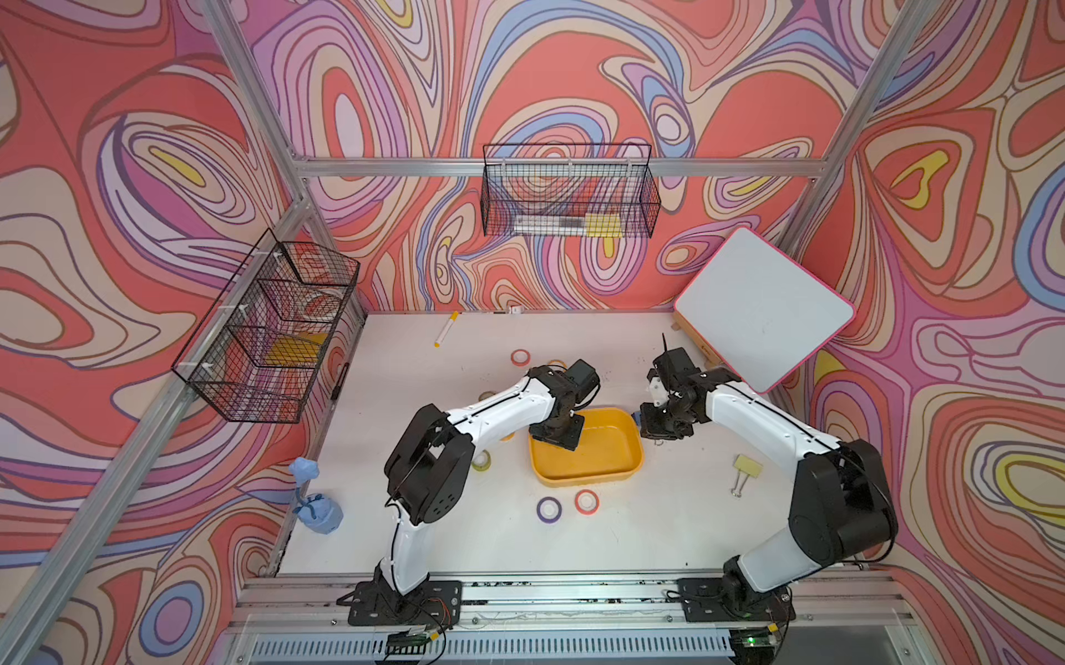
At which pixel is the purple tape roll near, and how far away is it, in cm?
(548, 510), 85.7 cm
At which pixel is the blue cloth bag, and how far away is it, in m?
(323, 514), 0.785 m
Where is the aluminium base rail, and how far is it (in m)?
(633, 617), 0.741 m
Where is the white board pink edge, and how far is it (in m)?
(766, 320), 0.978 m
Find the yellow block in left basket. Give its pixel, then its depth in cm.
(292, 348), 72.4 cm
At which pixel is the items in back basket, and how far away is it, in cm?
(527, 224), 83.3 cm
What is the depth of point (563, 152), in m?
0.917
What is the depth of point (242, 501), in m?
0.778
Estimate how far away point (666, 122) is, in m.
0.868
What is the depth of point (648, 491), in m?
0.891
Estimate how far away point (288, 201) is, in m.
0.920
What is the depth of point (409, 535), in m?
0.550
